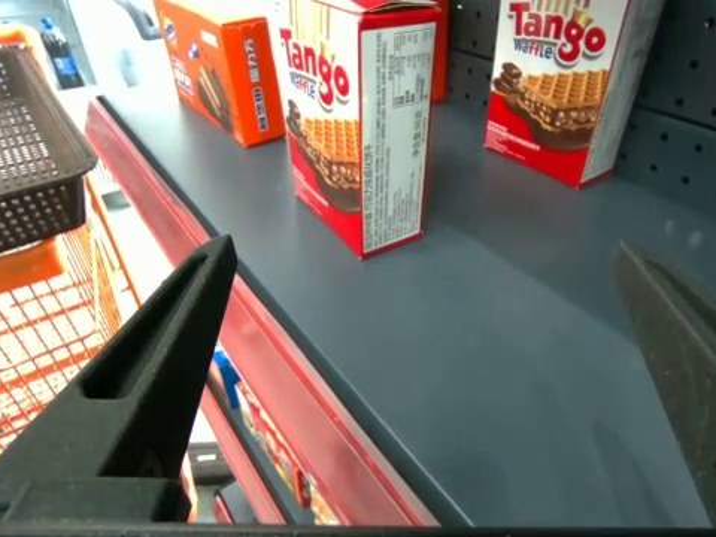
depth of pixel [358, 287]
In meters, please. 0.271 m.
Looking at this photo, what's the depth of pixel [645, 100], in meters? 0.314 m.
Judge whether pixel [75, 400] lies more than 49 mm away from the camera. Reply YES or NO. YES.
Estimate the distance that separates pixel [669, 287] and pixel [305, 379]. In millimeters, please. 161 mm.
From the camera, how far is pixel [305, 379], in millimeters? 223 mm.
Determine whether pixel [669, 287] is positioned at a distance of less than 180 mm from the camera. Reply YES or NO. YES.
